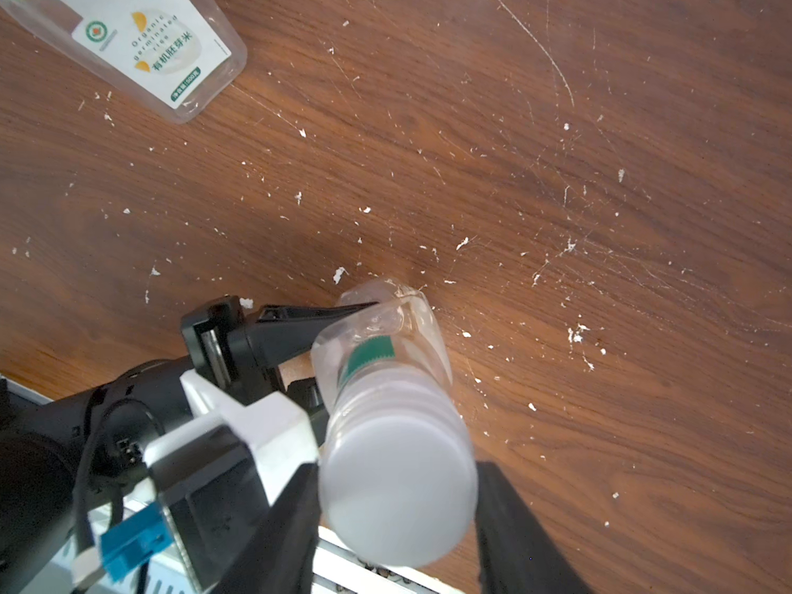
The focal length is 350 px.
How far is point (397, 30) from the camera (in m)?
0.30
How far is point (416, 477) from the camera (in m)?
0.08
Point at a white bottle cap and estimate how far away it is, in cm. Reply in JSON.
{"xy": [398, 469], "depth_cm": 8.4}
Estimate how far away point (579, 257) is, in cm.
29.8
